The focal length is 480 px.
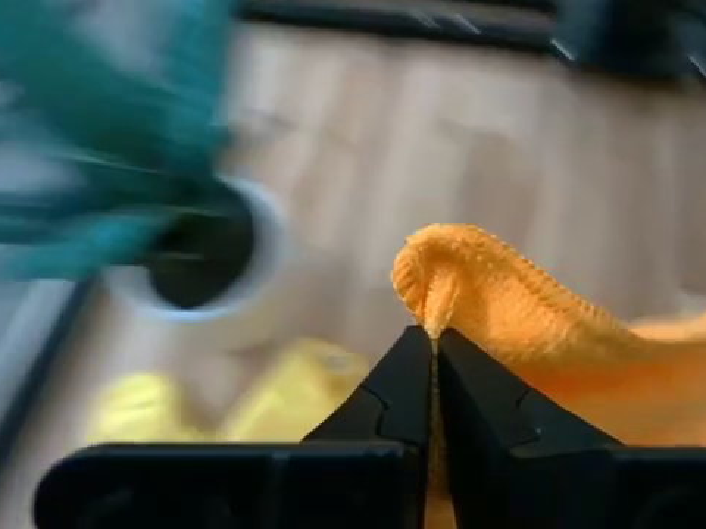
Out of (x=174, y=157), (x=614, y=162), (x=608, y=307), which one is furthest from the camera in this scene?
(x=614, y=162)

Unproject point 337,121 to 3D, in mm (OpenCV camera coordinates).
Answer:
(-12, -120, 403)

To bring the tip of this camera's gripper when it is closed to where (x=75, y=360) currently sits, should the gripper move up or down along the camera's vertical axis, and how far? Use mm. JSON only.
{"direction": "down", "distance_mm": 47}

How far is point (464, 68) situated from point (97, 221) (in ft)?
1.042

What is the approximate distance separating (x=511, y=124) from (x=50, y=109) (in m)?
0.308

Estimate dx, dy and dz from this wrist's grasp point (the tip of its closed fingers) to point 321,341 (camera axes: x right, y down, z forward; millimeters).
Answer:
(-41, 32, 219)

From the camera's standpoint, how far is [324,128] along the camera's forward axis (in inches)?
15.84

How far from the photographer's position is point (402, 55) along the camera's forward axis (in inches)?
16.68

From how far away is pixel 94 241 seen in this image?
0.220 metres

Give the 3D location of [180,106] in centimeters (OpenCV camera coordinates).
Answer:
(-7.5, -6.9, 21.6)

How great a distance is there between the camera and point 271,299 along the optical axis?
13.60 inches

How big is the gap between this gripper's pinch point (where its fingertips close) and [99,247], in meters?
0.176

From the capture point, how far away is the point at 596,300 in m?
0.308

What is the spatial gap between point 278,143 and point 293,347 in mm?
175

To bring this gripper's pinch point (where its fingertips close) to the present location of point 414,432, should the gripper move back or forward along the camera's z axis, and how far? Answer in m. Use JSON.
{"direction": "back", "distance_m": 0.048}

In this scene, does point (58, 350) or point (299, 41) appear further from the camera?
point (299, 41)

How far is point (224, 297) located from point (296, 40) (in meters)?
0.288

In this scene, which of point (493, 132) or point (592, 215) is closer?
point (592, 215)

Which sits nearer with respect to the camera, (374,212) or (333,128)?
(374,212)

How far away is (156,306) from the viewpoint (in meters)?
0.277

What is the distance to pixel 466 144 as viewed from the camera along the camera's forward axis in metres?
0.374

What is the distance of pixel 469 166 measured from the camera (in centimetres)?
36.6

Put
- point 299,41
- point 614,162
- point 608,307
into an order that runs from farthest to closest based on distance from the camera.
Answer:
point 299,41
point 614,162
point 608,307

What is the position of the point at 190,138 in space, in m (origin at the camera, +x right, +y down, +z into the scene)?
(-0.072, -0.056, 0.219)

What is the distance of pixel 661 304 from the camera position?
30.0 cm

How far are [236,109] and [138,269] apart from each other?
0.629 ft
